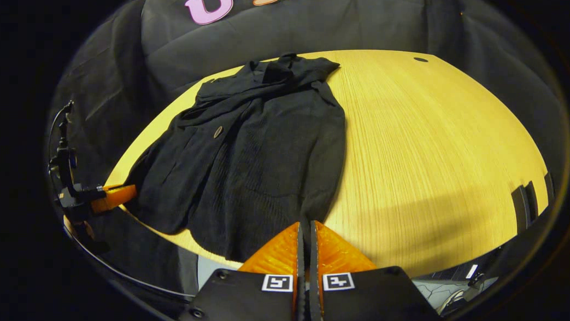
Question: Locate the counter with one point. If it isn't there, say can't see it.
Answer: (438, 161)

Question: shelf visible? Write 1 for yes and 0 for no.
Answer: 0

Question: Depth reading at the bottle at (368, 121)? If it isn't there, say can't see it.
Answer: can't see it

